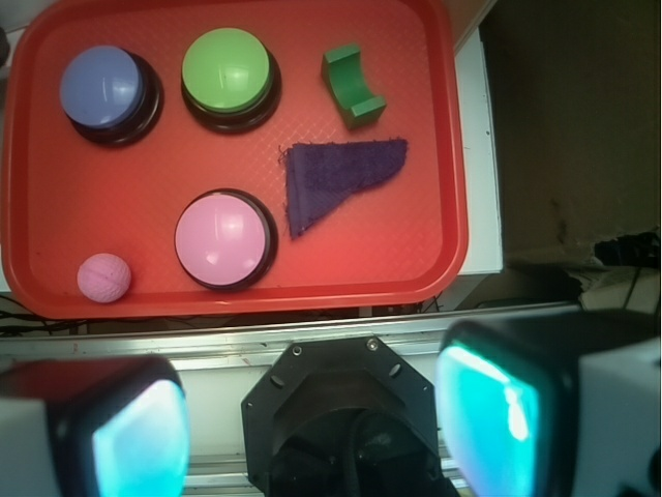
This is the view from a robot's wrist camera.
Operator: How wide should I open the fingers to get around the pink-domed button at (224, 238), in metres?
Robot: around 0.077 metres
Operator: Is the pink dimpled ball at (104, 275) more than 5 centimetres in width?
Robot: no
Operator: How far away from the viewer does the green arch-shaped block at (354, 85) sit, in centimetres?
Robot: around 28.5 centimetres
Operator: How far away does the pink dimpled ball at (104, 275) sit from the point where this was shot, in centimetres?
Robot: around 26.2 centimetres
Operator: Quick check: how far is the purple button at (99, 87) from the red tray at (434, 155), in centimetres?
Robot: around 28.9 centimetres
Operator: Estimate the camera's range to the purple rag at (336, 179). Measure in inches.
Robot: around 11.3 inches
